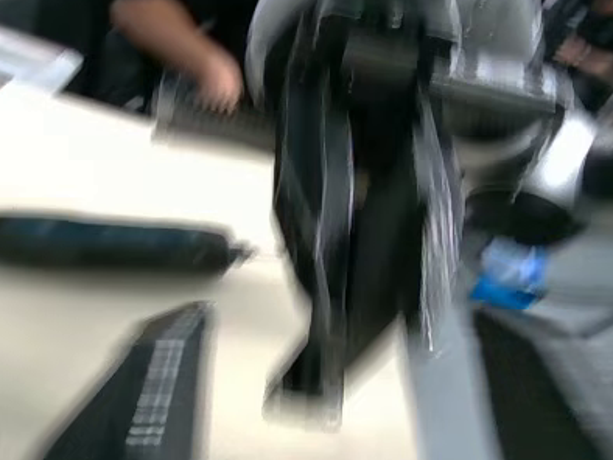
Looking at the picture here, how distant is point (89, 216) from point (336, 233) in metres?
0.347

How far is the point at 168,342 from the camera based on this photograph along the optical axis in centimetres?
7.8

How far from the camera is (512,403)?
8.2cm

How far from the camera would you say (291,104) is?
0.446 feet

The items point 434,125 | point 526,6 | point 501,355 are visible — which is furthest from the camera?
point 526,6

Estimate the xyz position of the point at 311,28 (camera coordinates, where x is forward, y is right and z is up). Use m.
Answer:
(0.137, 0.001, 0.044)

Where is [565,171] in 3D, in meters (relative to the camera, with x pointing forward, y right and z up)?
(0.327, 0.136, 0.030)

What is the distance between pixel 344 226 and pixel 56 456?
69mm

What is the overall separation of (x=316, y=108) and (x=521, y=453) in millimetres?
81

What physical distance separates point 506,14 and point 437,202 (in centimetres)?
14.9

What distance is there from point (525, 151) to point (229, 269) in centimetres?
30.6

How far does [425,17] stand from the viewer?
5.55 inches

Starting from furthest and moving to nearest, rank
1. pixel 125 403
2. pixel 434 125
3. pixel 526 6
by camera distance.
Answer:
pixel 526 6, pixel 434 125, pixel 125 403

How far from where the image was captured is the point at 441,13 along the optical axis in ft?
0.475

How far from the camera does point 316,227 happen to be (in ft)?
0.370

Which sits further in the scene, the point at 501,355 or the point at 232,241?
the point at 232,241

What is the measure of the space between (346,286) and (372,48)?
5.4cm

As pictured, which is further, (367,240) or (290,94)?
(290,94)

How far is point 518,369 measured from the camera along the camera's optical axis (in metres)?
0.082

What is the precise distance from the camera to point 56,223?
40.6 cm

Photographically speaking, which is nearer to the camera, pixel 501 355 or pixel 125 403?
pixel 125 403

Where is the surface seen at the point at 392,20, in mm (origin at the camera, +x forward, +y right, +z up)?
(137, 19, 45)

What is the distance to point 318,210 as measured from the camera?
0.115 metres
